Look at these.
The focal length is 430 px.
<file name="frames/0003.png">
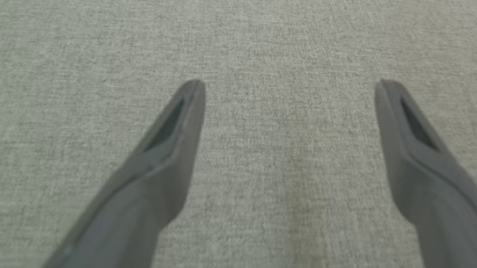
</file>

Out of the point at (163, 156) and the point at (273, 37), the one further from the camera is the point at (273, 37).
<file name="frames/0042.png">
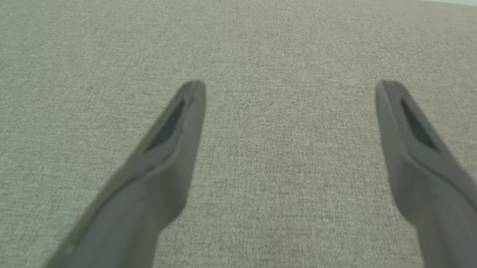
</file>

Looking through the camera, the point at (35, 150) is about 24.6 centimeters away.
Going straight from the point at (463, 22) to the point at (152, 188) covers 38.3 centimeters.
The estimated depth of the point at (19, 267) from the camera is 20.3 centimeters.
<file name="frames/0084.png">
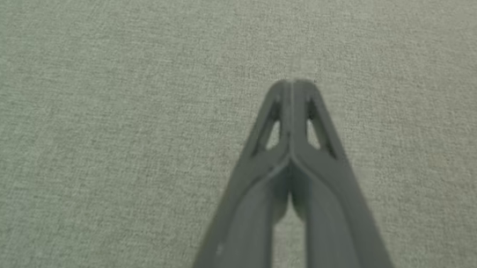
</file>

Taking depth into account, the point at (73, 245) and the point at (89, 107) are 6.4 centimeters apart.
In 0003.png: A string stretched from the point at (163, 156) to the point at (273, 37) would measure 10.9 centimeters.
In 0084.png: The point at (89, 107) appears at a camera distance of 21.0 centimeters.
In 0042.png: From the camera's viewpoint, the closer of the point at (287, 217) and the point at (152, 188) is the point at (152, 188).
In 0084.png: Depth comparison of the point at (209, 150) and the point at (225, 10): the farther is the point at (225, 10).
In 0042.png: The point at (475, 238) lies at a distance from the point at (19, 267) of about 19.3 centimeters.
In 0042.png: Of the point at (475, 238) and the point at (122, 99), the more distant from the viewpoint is the point at (122, 99).
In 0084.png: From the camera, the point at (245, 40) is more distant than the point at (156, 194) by 5.5 centimeters.
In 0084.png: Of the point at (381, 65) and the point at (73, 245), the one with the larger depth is the point at (381, 65).
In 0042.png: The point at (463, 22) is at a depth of 37.0 centimeters.
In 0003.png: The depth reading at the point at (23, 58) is 16.1 centimeters.
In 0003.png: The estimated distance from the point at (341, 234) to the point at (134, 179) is 7.8 centimeters.
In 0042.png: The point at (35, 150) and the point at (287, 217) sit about 14.1 centimeters from each other.
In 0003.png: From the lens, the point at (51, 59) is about 16.2 centimeters away.
